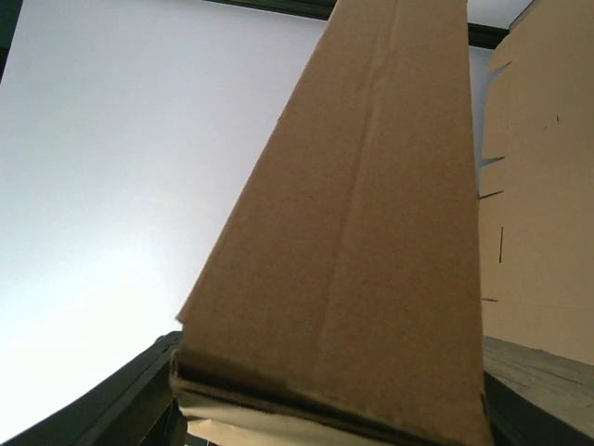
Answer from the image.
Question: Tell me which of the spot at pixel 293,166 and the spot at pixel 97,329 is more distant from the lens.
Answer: spot at pixel 97,329

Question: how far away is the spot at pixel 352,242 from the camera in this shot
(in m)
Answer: 0.07

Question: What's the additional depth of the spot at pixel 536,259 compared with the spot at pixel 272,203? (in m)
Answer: 0.43

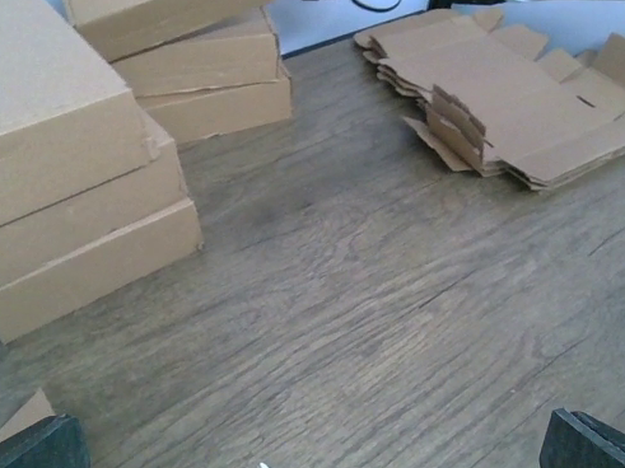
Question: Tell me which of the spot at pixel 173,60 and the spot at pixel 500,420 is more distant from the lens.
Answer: spot at pixel 173,60

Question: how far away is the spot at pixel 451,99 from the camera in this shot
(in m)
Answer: 0.52

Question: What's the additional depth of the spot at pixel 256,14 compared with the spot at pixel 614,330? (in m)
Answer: 0.12

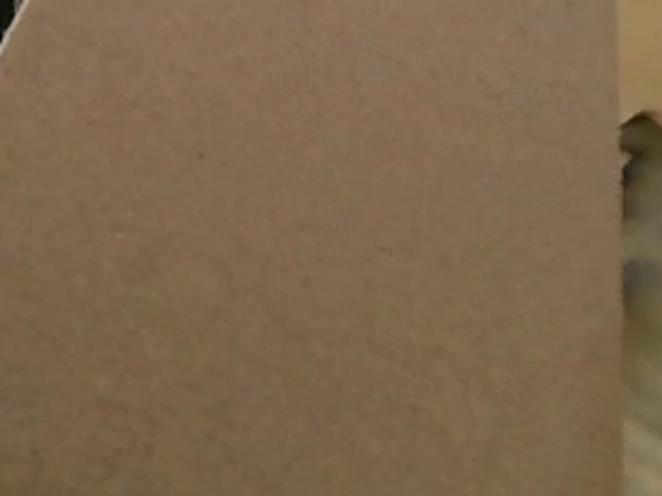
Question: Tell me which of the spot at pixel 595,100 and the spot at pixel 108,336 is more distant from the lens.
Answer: spot at pixel 595,100

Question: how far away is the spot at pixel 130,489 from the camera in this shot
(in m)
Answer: 0.06

